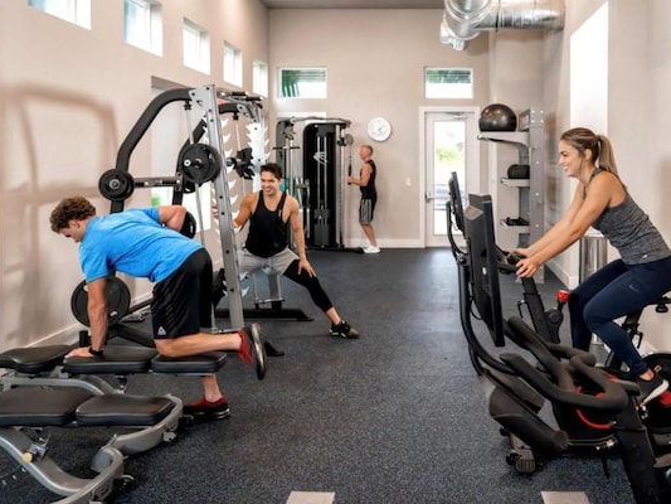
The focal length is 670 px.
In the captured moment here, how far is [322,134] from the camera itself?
988 centimetres

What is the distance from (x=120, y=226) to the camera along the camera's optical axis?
3.06 m

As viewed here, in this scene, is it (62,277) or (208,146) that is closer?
(208,146)

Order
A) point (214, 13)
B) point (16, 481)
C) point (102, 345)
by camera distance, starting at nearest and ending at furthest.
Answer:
1. point (16, 481)
2. point (102, 345)
3. point (214, 13)

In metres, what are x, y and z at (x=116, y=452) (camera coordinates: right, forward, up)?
(-0.84, 2.60, -0.77)

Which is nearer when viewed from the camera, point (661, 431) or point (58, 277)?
point (661, 431)

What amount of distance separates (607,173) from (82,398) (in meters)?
2.27

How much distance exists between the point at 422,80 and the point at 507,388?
8.87 m

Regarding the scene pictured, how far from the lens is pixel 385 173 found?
10432mm

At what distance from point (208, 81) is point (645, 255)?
5772 mm

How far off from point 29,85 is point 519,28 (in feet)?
18.2

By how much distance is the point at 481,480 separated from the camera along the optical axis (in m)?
2.59

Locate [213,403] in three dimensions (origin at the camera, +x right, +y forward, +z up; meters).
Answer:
(-0.60, 3.30, -0.74)

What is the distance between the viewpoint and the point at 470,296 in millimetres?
2064

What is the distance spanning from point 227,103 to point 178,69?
7.52ft

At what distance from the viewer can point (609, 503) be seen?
2.37 metres

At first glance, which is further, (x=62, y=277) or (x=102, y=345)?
(x=62, y=277)

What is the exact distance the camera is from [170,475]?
268 centimetres

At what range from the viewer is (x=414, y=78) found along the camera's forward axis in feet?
33.8

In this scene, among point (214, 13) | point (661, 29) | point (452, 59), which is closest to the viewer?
point (661, 29)

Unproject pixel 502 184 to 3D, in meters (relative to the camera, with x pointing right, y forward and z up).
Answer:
(2.15, 8.57, 0.87)

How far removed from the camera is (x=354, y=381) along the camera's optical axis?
12.8 feet

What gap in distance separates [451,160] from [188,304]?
790 cm
